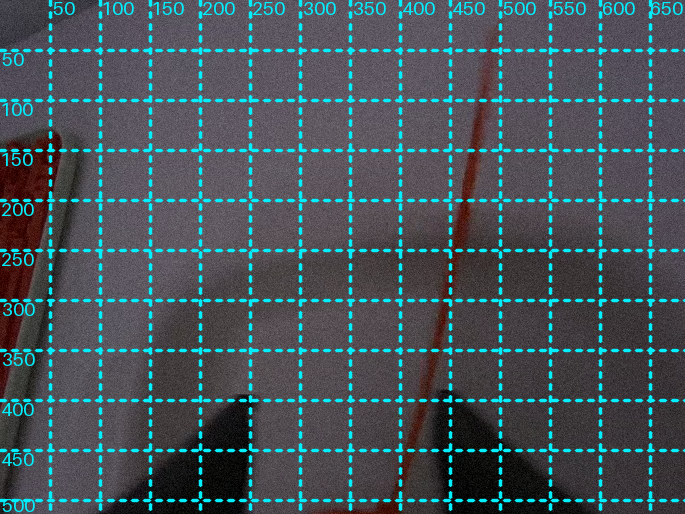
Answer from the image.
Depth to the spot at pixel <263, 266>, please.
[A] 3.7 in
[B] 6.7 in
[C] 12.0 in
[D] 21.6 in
[B] 6.7 in
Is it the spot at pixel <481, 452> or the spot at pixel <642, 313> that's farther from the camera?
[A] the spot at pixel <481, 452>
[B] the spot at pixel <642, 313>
[B] the spot at pixel <642, 313>
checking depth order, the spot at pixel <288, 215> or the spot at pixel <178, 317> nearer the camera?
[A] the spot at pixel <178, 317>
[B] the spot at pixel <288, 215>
[A] the spot at pixel <178, 317>
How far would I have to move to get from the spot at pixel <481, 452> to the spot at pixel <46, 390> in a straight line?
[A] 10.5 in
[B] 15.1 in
[A] 10.5 in
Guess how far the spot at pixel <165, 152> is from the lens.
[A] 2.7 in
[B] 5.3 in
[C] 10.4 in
[C] 10.4 in
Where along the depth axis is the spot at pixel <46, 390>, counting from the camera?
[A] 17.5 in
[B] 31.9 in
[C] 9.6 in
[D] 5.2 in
[C] 9.6 in
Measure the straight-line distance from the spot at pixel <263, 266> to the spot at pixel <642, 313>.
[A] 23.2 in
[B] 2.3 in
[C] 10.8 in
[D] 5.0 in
[D] 5.0 in
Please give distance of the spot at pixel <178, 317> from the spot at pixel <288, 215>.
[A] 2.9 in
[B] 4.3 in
[A] 2.9 in
